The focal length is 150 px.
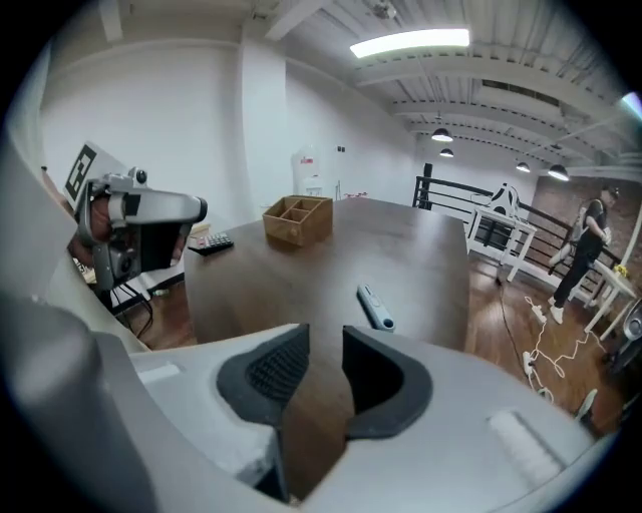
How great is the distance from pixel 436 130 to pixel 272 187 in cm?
373.4

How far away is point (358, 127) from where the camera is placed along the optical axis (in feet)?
7.991

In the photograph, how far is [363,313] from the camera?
0.222m

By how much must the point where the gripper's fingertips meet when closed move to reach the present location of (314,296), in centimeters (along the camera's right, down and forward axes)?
(-0.9, 2.2, 15.0)

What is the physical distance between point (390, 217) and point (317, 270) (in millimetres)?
504

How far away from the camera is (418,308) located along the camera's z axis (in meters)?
0.221

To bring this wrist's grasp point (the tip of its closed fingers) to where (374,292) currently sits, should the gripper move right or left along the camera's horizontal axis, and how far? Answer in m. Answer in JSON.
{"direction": "right", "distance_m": 0.098}

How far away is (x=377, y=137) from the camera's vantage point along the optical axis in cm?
292.1

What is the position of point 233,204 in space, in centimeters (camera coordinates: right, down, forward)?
(-105.4, -56.1, 157.1)

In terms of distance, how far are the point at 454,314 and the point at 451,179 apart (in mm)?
6263

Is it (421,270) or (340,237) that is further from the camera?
(340,237)

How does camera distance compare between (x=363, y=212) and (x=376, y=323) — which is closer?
(x=376, y=323)

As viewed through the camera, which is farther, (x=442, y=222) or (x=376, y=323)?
(x=442, y=222)

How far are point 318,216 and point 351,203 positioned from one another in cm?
57.3

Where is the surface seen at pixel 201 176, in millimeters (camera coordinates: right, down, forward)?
(-1256, -782, 1205)

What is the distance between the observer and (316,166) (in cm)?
187.2

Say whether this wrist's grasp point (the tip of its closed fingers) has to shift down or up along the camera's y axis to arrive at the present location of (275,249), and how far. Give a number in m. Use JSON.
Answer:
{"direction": "up", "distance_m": 0.061}

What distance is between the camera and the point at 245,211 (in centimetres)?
170.3

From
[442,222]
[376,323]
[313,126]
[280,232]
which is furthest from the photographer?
[313,126]

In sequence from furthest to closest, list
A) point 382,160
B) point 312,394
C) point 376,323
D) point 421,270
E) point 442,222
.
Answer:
1. point 382,160
2. point 442,222
3. point 421,270
4. point 376,323
5. point 312,394

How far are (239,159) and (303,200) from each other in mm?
1535

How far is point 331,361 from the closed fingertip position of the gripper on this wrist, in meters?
0.096

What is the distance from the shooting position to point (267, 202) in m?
1.638

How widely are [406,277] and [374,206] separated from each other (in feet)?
2.173

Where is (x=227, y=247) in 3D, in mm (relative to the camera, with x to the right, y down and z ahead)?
(-299, -16, 423)

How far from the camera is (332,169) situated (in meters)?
2.414

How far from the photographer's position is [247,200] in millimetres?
1669
